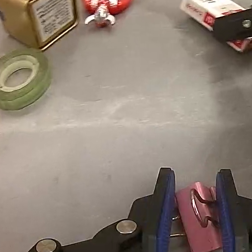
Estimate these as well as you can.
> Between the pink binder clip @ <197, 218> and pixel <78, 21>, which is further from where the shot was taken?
pixel <78, 21>
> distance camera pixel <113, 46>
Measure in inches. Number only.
7.5
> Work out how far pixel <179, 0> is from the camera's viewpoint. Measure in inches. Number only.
8.9
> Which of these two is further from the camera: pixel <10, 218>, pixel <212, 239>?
pixel <10, 218>
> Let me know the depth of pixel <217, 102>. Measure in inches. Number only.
6.3
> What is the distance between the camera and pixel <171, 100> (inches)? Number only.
6.4
